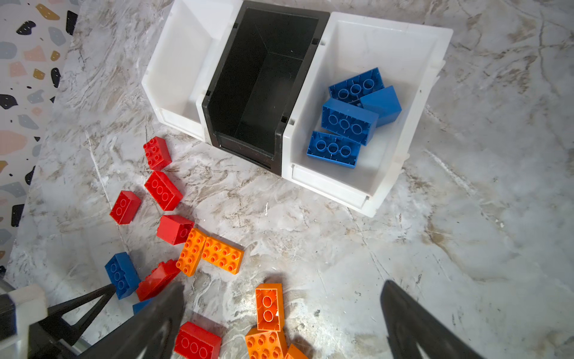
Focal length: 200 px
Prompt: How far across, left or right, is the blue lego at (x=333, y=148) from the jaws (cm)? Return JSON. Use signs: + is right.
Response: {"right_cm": 6.9}

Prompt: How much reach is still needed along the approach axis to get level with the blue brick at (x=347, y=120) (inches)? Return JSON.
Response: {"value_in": 7.0}

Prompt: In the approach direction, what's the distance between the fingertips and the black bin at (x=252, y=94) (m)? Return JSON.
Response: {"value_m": 0.289}

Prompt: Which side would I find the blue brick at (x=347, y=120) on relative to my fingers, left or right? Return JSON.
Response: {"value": "right"}

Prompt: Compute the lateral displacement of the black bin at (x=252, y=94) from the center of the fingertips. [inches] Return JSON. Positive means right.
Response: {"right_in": -1.8}

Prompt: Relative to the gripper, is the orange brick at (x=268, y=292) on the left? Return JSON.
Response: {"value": true}

